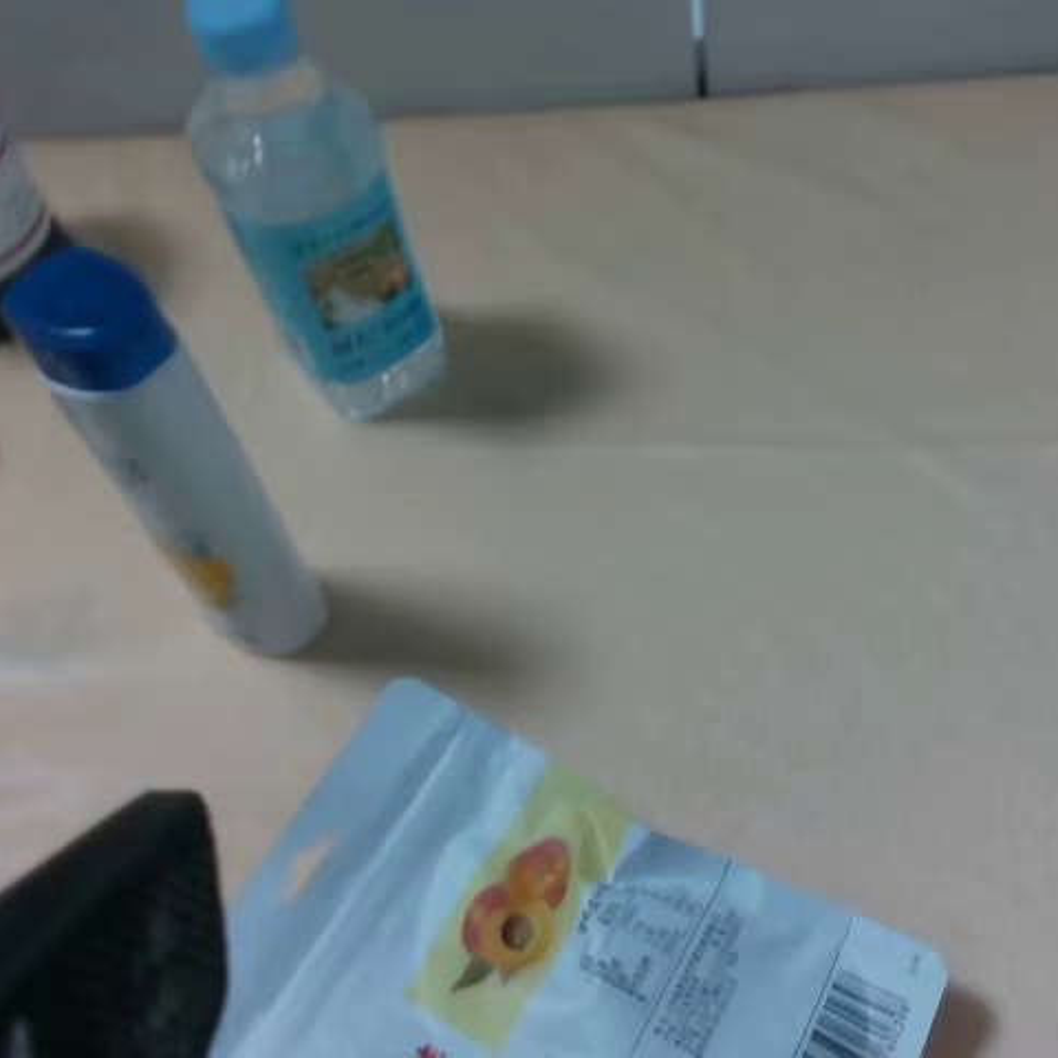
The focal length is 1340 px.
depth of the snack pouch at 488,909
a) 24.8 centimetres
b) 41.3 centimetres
b
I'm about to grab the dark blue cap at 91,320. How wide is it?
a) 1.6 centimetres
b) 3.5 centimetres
b
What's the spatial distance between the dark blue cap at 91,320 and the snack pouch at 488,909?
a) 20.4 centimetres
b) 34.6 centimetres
a
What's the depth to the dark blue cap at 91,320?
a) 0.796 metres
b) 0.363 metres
b
